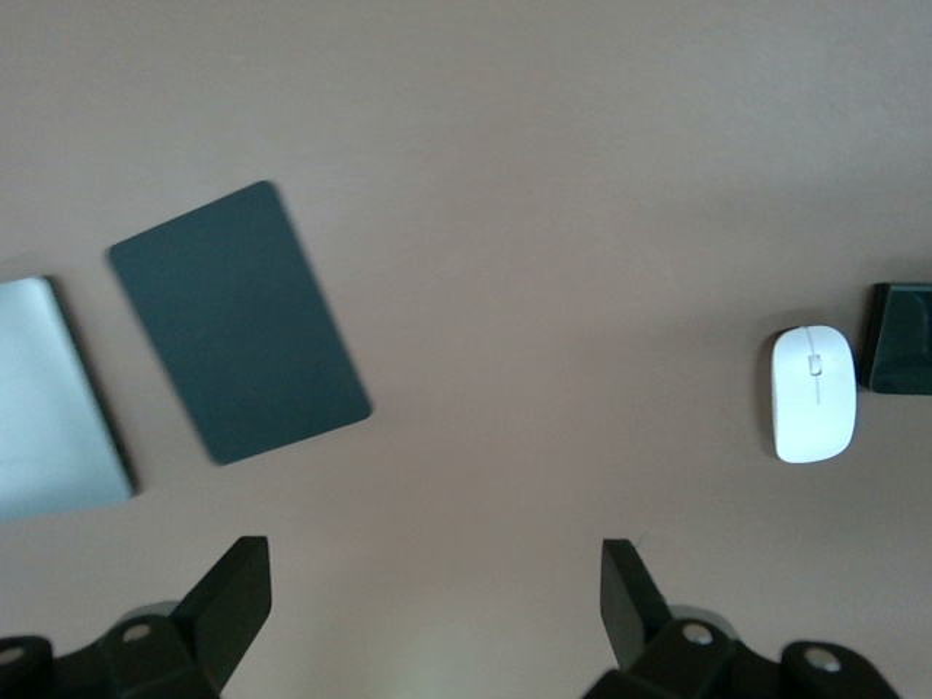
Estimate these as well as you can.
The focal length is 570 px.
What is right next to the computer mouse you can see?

A dark, boxy object that is partly cut off by the edge of the view is right next to the mouse.

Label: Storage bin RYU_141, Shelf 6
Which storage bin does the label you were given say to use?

The label says to use storage bin RYU_141.

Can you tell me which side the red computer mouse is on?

The mouse I can see is white rather than red, and it is on the right side.

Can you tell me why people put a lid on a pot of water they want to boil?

A lid keeps heat and steam in, so the water boils faster.

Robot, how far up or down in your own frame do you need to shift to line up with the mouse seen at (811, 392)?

Up 1.2 centimetres.

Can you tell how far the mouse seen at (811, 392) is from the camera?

~42.3 centimetres.

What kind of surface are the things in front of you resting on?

A plain, smooth greyish-beige surface.

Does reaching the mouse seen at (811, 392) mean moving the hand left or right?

Right.

